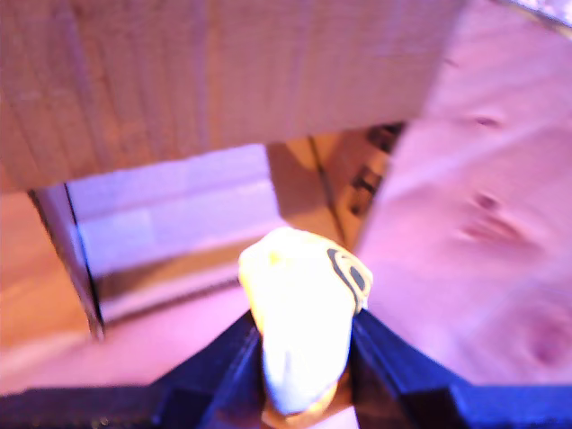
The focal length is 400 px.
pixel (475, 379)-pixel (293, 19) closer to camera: Pixel (293, 19).
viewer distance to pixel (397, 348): 9.1 cm.
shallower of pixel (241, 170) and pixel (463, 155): Pixel (241, 170).
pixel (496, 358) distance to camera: 21.5 cm.
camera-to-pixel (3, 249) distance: 22.7 cm.
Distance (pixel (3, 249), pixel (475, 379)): 26.2 cm.
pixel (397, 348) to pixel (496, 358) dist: 15.9 cm.
